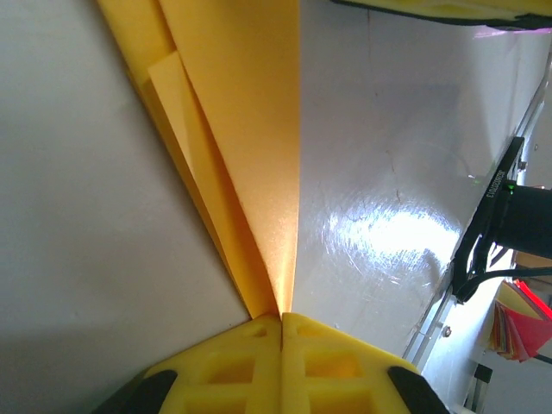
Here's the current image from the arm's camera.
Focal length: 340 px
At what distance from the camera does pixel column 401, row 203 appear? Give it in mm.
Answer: 151 millimetres
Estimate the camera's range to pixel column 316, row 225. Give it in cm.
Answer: 10.1 centimetres
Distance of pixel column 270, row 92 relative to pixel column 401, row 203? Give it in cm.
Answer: 10.1 centimetres
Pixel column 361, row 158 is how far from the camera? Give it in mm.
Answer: 113 millimetres
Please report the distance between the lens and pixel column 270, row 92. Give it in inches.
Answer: 2.8 inches
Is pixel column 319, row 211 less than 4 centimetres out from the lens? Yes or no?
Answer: No
